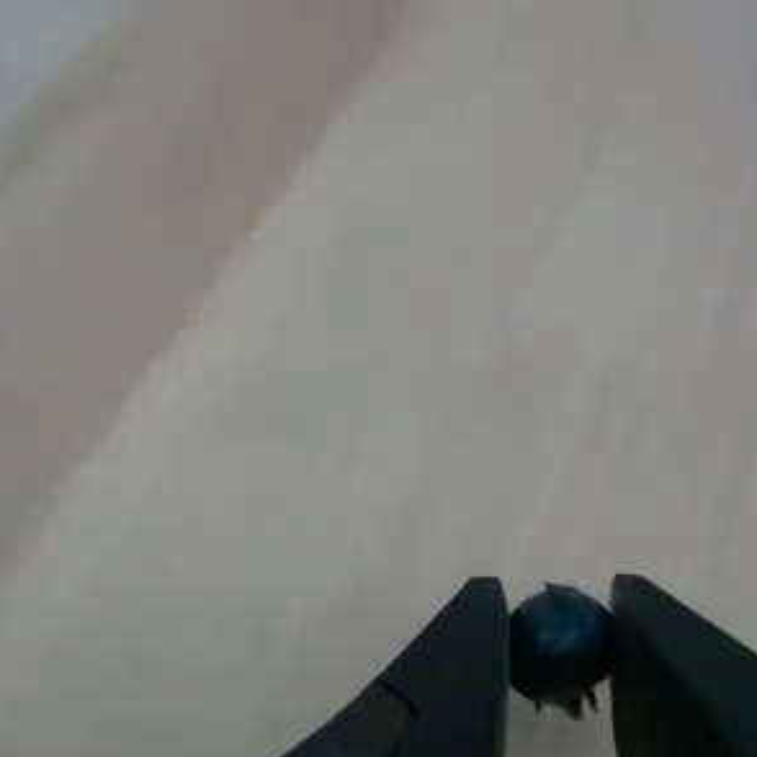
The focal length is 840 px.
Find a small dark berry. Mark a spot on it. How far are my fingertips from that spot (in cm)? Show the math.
Where the fingertips would meet: pixel (536, 618), depth ~ 11.0 cm
Small dark berry: pixel (560, 639), depth ~ 9.7 cm
Forward = object depth - fingertip depth = 9.7 - 11.0 = -1.3 cm
Right of the fingertips ~ 0.2 cm
Down from the fingertips ~ 0.0 cm
Straight-line distance = sqrt(forward**2 + right**2 + down**2) = sqrt((-1.3)**2 + 0.2**2 + 0.0**2) = 1.3 cm
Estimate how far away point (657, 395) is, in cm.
14.6
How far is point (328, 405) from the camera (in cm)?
14.0
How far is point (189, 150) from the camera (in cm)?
16.1
